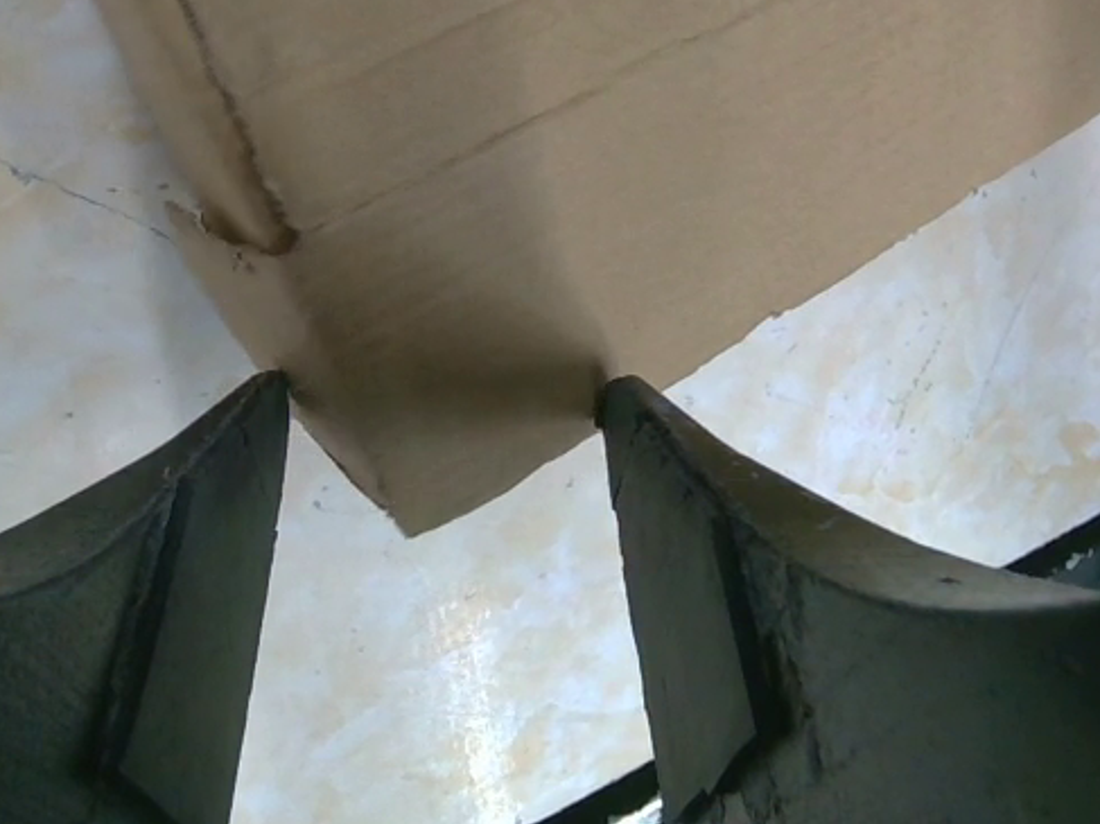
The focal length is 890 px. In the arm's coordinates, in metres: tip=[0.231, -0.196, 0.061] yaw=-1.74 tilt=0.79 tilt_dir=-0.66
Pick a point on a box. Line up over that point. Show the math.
Box: at (547, 59)
Going straight down, the gripper lands at: (457, 399)
Gap right in the picture ≈ 0.009 m
Gap up in the picture ≈ 0.055 m
Picture right, in the arm's axes = (cos(yaw), sin(yaw)) = (cos(-1.74), sin(-1.74)) = (-0.168, -0.986)
Picture up, in the arm's axes = (-sin(yaw), cos(yaw)) = (0.986, -0.168)
Move = gap right × picture right + gap up × picture up = 0.009 × (-0.168, -0.986) + 0.055 × (0.986, -0.168) = (0.053, -0.018) m
Goal = tip + move = (0.231, -0.196) + (0.053, -0.018) = (0.284, -0.214) m
Length of the move = √(0.053² + (-0.018)²) = 0.056 m
Already lined up (within 0.02 m)? 0.056 ≥ 0.02, so no
